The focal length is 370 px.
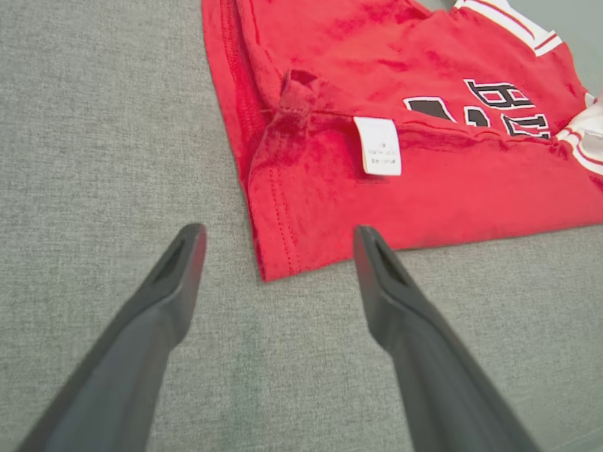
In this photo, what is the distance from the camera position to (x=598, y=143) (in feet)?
1.037

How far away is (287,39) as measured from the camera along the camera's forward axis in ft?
0.763

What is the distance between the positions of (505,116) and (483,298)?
15.9 cm

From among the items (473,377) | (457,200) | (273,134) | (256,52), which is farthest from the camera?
(457,200)

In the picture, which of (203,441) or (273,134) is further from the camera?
(273,134)

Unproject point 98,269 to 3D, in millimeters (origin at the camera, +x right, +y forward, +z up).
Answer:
(-84, 144, -18)

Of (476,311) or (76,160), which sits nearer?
(76,160)

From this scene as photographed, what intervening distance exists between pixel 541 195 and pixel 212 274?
0.251 meters

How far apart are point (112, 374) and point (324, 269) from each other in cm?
13.7

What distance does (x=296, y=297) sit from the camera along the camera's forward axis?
17.9cm

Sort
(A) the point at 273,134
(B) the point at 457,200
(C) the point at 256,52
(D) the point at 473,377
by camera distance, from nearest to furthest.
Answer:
(D) the point at 473,377 → (A) the point at 273,134 → (C) the point at 256,52 → (B) the point at 457,200

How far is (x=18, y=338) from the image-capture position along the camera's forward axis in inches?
4.92

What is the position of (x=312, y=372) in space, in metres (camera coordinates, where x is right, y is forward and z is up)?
(0.005, 0.174, -0.069)

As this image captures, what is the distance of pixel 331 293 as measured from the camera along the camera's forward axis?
7.44 inches

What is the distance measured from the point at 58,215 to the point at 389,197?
16.8 centimetres

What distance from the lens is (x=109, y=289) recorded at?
143mm

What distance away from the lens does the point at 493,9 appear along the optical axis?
353 mm

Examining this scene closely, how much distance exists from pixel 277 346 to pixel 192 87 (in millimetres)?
142

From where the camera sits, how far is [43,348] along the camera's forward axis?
12.8 centimetres

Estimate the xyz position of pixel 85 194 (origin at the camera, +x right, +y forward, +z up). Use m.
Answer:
(-0.094, 0.150, 0.014)

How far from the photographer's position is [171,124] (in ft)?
0.588

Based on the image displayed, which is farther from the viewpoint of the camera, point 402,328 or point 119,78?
point 119,78

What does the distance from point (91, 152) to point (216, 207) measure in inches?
2.45
